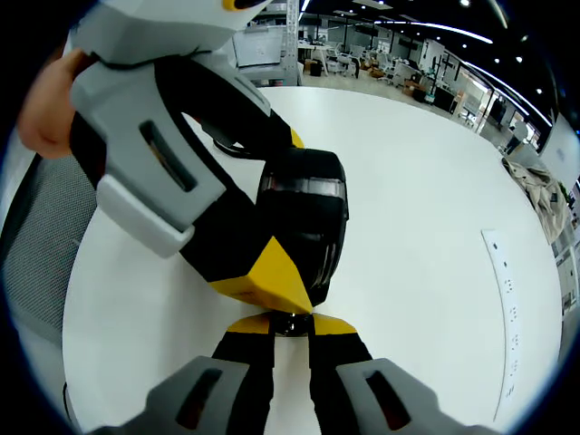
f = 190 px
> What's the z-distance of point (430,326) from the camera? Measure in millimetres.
115 millimetres
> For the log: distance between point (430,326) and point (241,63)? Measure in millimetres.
1274 millimetres
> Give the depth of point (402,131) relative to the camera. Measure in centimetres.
29.6 centimetres
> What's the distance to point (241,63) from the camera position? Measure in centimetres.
78.5 centimetres
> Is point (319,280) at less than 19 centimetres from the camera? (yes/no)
Yes
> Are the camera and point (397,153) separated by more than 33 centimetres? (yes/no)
No
